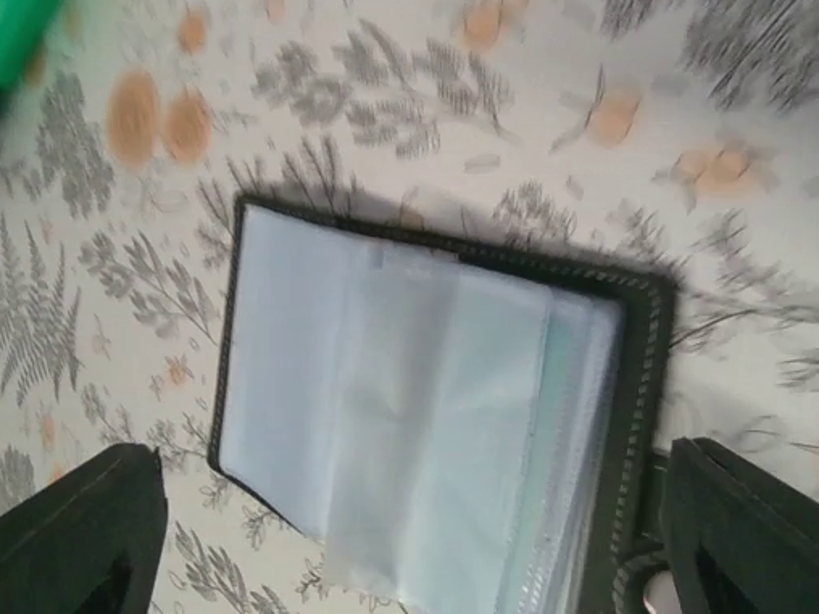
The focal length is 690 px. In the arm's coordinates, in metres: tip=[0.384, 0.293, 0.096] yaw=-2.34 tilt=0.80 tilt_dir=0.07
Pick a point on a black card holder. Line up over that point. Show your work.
Black card holder: pixel (642, 292)
Where the gripper would land: (638, 396)
Gap right in the picture ≈ 0.001 m
Gap up in the picture ≈ 0.023 m
Picture right, in the arm's axes = (cos(yaw), sin(yaw)) = (cos(-2.34), sin(-2.34)) = (-0.696, -0.718)
Picture up, in the arm's axes = (-sin(yaw), cos(yaw)) = (0.718, -0.696)
Move = gap right · picture right + gap up · picture up = 0.001 · (-0.696, -0.718) + 0.023 · (0.718, -0.696) = (0.016, -0.017) m
Goal = tip + move = (0.384, 0.293) + (0.016, -0.017) = (0.400, 0.276) m
Distance to move = √(0.016² + (-0.017)²) = 0.023 m
Already lined up (within 0.02 m)? 0.023 ≥ 0.02, so no
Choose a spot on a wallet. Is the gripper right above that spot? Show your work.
Wallet: pixel (444, 365)
Where the gripper would land: (638, 396)
Gap right in the picture ≈ -0.052 m
Gap up in the picture ≈ 0.004 m
Picture right, in the arm's axes = (cos(yaw), sin(yaw)) = (cos(-2.34), sin(-2.34)) = (-0.696, -0.718)
Picture up, in the arm's axes = (-sin(yaw), cos(yaw)) = (0.718, -0.696)
Move = gap right · picture right + gap up · picture up = -0.052 · (-0.696, -0.718) + 0.004 · (0.718, -0.696) = (0.039, 0.035) m
Goal = tip + move = (0.384, 0.293) + (0.039, 0.035) = (0.423, 0.328) m
Distance to move = √(0.039² + 0.035²) = 0.052 m
Lined up (within 0.02 m)? 0.052 ≥ 0.02, so no
